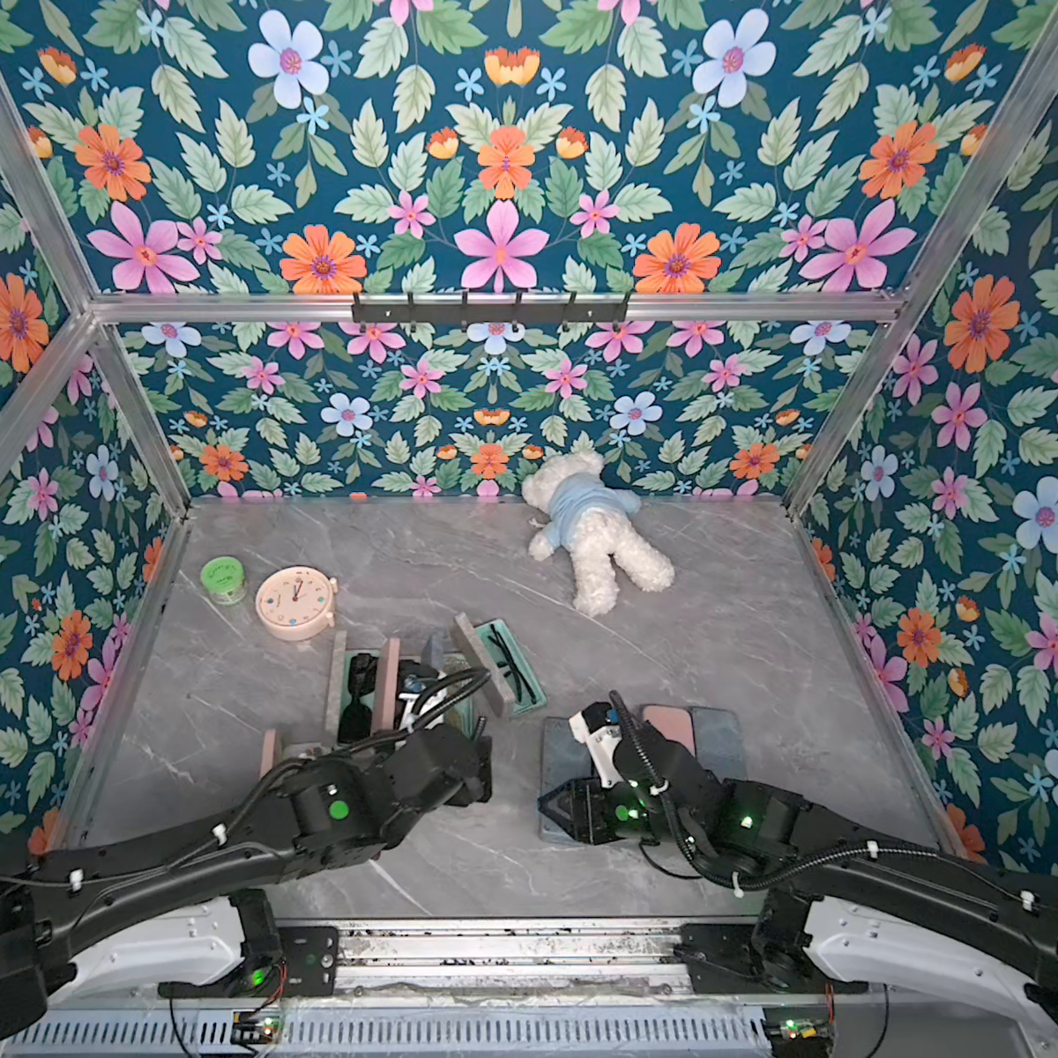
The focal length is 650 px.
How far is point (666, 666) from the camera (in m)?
1.002
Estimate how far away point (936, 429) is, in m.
0.914
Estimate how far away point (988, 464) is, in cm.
83.0
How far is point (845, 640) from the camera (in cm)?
108.9
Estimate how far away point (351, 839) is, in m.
0.525
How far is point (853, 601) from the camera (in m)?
1.113
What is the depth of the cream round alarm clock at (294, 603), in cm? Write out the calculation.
Physical size ≈ 13.1 cm
Edges: (254, 603), (334, 603)
Size in pixels = 334 - 254 = 80 px
Depth = focal length * physical size / size in pixels = 650 * 13.1 / 80 = 106.4 cm
